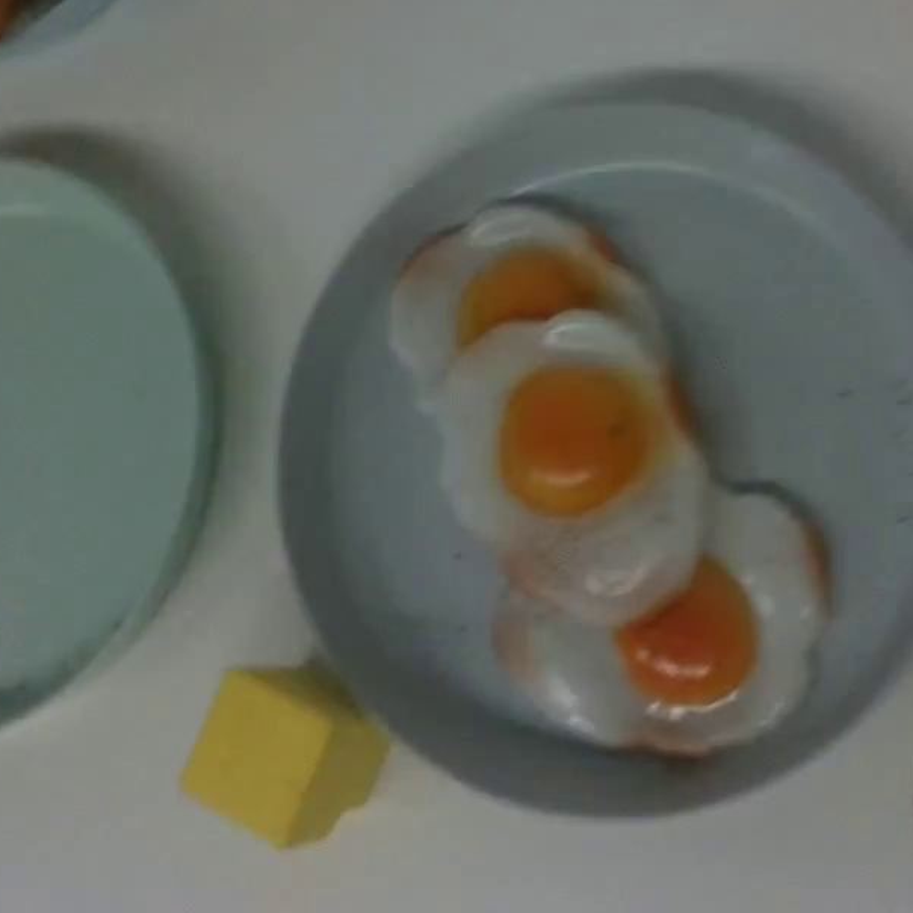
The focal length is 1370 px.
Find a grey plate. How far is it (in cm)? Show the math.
Pixel: (817, 351)
Opposite edges: (505, 798), (732, 119)
Span in pixels = sqrt((732 - 505)**2 + (798 - 119)**2) = 716 px
Actual span ~ 18.2 cm
Distance from the camera = focal length * actual span / span in pixels = 1370 * 18.2 / 716 = 34.8 cm
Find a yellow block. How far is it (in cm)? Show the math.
Pixel: (292, 748)
Opposite edges: (211, 709), (368, 794)
Span in pixels = sqrt((368 - 211)**2 + (794 - 709)**2) = 179 px
Actual span ~ 4.7 cm
Distance from the camera = focal length * actual span / span in pixels = 1370 * 4.7 / 179 = 36.0 cm
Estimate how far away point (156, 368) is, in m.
0.418
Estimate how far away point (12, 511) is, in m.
0.427
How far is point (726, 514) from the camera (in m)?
0.341
